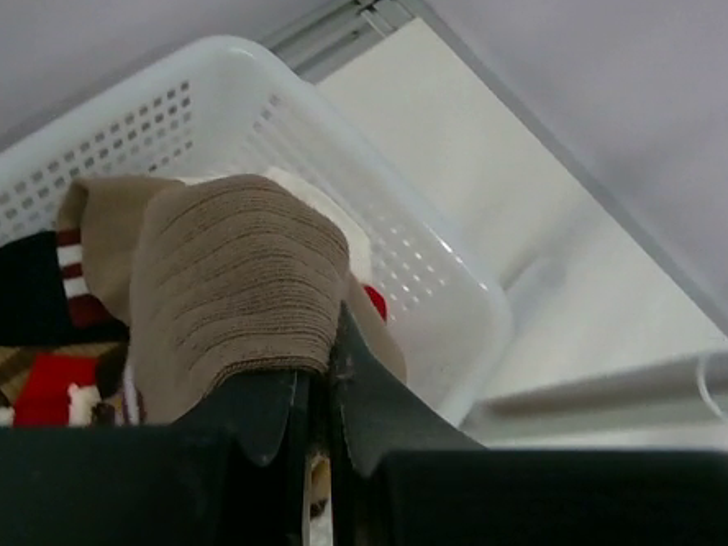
<question>Not the pixel distance, the real one: how far is the surface at 679,220 from the surface at 440,187 in millimetres? Number only.</question>
<answer>230</answer>
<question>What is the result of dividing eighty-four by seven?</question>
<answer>Twelve</answer>
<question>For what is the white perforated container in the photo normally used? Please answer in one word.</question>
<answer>Storage</answer>
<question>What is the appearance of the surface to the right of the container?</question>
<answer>It is a plain, smooth, whitish surface.</answer>
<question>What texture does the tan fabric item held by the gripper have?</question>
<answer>It has a ribbed, knitted texture with raised parallel lines.</answer>
<question>Are the camera and the surface at 679,220 separated by more than 400 mm?</question>
<answer>Yes.</answer>
<question>Please compute the straight-line distance between the surface at 36,191 and the white basket at 207,87. Answer in millimetres. Number only.</question>
<answer>123</answer>
<question>Which is closer to the camera if you compare the white basket at 207,87 and the surface at 28,13?</question>
<answer>surface at 28,13</answer>
